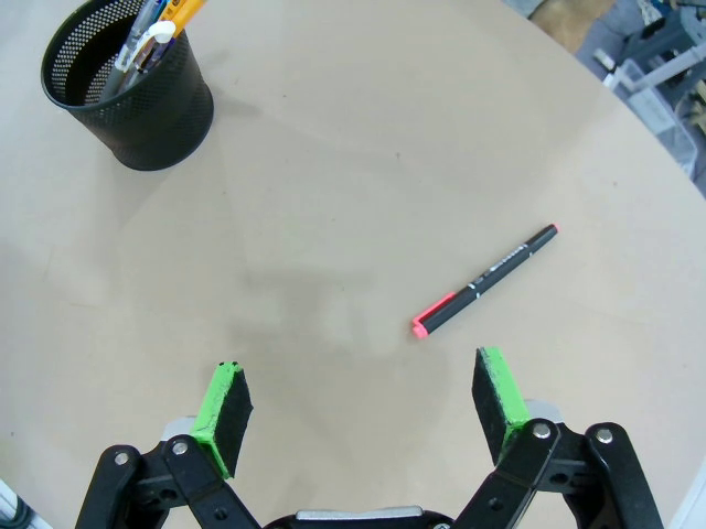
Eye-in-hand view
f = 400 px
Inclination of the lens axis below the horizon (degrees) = 80°
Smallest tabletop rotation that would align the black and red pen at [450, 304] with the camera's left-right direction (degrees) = 34°
